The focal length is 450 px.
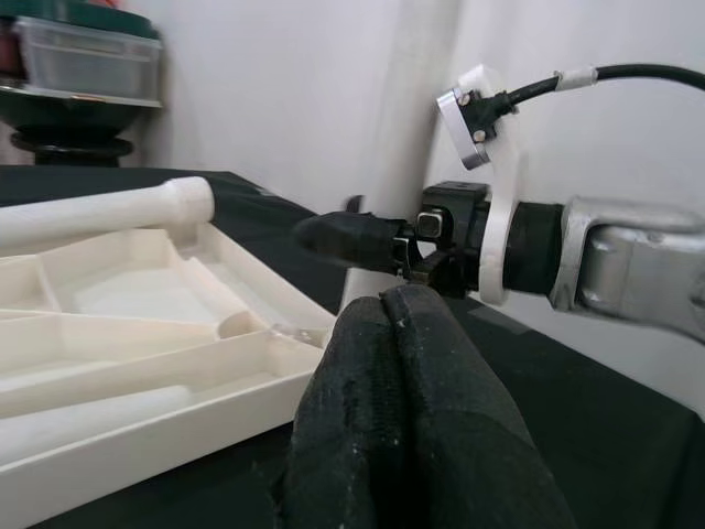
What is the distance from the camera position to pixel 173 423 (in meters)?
0.207

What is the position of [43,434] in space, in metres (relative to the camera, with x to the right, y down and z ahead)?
(-0.144, 0.081, 0.202)

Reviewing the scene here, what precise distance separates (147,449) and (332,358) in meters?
0.174

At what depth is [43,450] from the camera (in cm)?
19.4

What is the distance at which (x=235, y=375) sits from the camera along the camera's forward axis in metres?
0.287

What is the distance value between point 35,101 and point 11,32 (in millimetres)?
173

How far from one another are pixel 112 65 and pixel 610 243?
110.0 cm

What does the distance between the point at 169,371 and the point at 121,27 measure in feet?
3.257

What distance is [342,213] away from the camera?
0.819 feet

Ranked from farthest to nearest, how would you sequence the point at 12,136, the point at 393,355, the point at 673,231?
1. the point at 12,136
2. the point at 673,231
3. the point at 393,355

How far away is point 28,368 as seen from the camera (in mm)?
261

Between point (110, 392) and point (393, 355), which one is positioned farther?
point (110, 392)

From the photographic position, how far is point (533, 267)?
0.219 metres

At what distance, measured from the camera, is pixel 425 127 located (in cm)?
22.3

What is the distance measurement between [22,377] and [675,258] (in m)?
0.339

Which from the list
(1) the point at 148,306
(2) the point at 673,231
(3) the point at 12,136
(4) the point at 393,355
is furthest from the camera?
(3) the point at 12,136

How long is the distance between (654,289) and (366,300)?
170 mm

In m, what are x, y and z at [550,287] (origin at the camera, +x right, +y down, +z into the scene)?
(0.097, 0.013, 0.221)

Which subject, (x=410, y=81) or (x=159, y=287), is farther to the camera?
(x=159, y=287)

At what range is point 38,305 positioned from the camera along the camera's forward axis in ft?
1.076

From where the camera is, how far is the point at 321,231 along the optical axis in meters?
0.245

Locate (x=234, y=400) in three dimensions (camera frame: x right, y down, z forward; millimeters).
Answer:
(-63, 72, 227)
